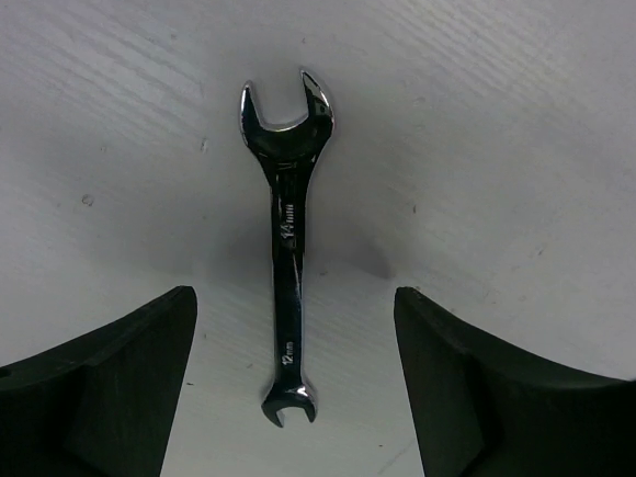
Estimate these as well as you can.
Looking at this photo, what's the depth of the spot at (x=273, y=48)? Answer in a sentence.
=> From where the picture was taken, the spot at (x=273, y=48) is about 5.0 inches away.
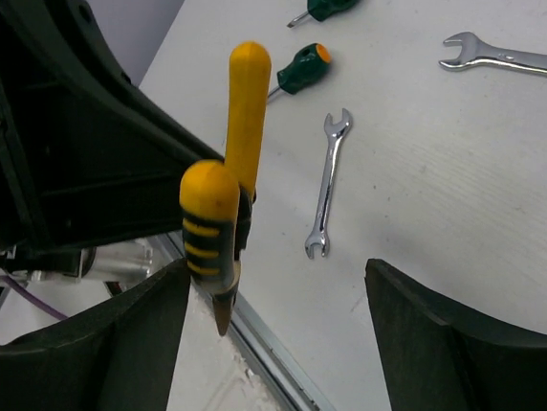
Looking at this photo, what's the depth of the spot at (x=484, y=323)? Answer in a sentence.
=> From where the picture was taken, the spot at (x=484, y=323) is about 3.2 inches away.
